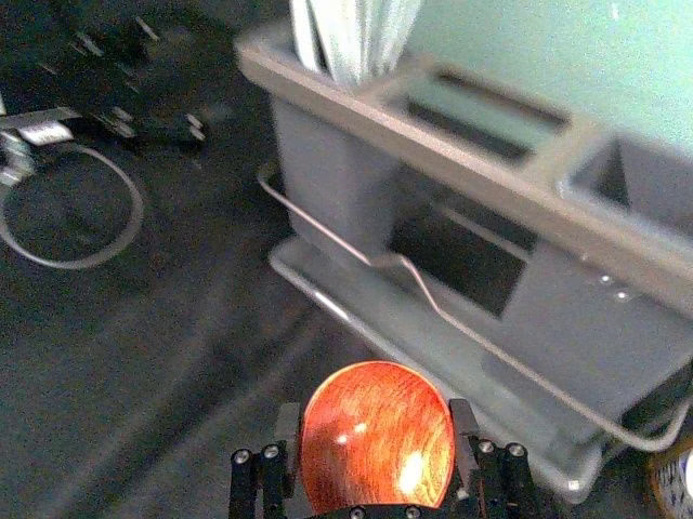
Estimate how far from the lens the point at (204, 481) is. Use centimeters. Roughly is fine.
22
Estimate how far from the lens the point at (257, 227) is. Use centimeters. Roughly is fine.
34
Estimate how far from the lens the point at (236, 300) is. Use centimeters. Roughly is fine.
29
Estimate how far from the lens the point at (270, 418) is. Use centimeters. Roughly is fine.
24
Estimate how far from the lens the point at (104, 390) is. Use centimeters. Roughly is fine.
25
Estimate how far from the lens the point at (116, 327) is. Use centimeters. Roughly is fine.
28
